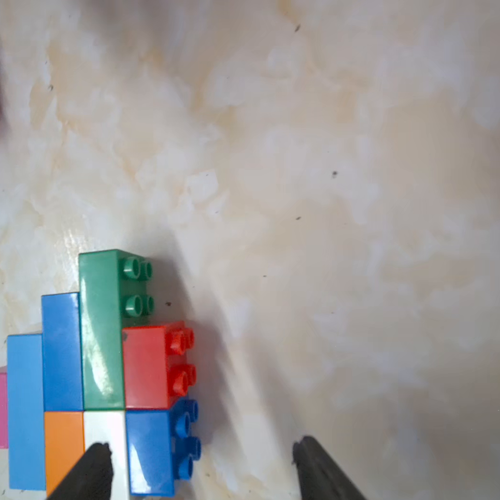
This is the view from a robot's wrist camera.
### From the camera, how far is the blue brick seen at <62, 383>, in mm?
143

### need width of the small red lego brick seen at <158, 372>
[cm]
3.2

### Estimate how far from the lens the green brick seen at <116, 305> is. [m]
0.138

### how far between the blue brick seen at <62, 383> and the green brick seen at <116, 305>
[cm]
4.1

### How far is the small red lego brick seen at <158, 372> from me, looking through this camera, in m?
0.134

